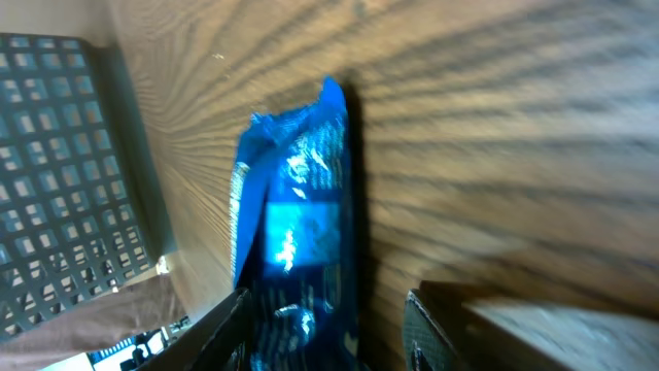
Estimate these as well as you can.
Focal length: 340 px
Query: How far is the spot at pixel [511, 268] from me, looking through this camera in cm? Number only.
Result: 7.2
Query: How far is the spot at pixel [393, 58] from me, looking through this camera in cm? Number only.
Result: 8.2
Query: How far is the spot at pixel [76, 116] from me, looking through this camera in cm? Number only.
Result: 41.1
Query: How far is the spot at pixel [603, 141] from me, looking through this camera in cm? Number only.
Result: 5.3
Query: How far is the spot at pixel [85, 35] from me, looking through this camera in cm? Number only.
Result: 48.2
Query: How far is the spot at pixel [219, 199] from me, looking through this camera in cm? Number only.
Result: 24.2
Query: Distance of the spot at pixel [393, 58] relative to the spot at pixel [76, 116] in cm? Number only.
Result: 46.6
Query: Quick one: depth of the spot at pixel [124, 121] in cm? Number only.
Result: 44.9
